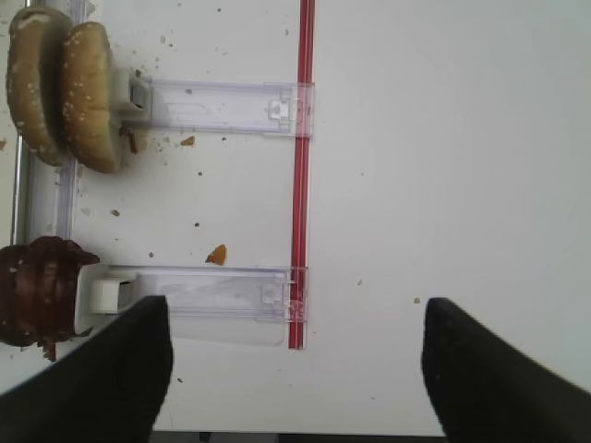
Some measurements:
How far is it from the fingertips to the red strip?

around 26.1cm

